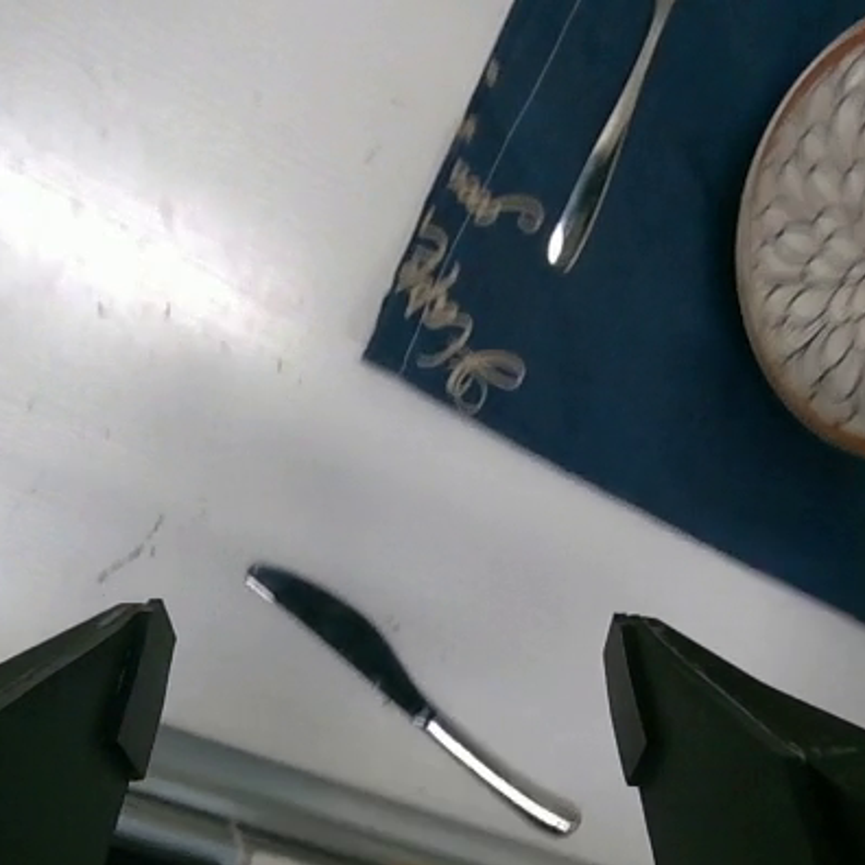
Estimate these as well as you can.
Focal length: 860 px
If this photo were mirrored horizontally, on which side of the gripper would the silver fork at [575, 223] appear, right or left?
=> Left.
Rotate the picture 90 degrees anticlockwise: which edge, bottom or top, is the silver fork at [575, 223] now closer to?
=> Top.
